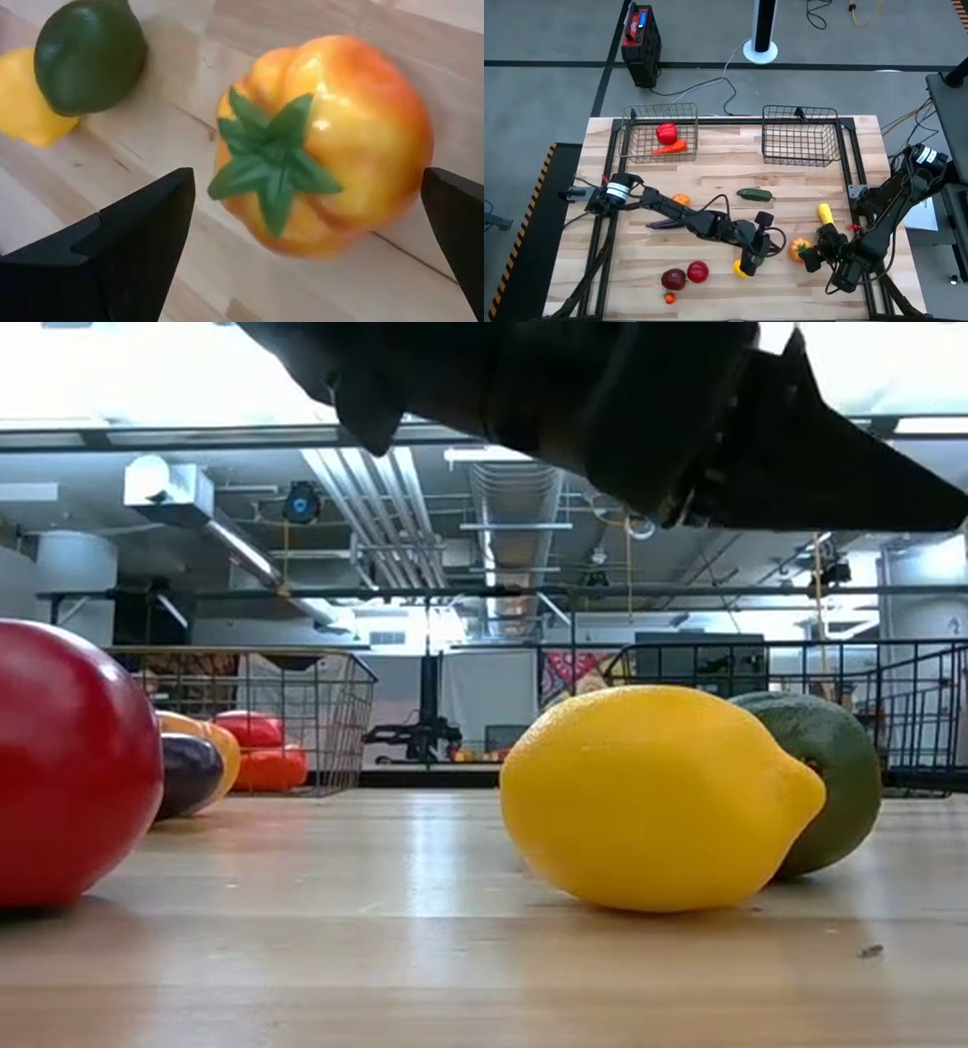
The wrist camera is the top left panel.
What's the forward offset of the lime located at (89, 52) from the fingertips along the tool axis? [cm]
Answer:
8.8 centimetres in the pointing direction.
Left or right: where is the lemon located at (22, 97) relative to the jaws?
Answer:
Easy: left.
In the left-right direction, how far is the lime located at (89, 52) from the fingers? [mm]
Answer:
Looks like 112 millimetres left.
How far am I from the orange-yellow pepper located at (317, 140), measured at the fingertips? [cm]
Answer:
approx 1.6 centimetres
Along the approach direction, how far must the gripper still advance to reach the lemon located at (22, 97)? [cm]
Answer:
Something like 11.7 centimetres.
